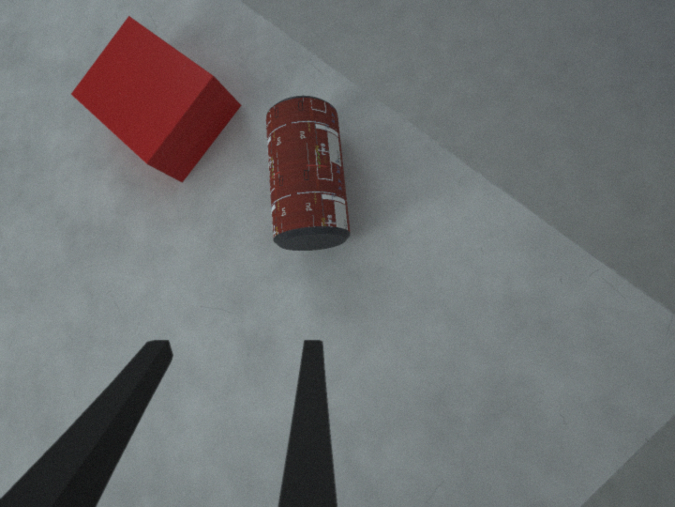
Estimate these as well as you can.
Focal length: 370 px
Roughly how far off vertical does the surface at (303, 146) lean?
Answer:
73 deg
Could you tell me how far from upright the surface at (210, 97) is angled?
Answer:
0 deg
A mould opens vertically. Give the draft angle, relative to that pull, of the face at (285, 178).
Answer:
76 deg
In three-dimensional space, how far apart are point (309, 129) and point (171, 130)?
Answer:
15 centimeters
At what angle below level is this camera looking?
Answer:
71 deg
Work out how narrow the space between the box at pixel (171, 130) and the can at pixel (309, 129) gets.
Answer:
7 centimeters
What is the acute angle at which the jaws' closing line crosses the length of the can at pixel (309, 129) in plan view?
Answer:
84 deg
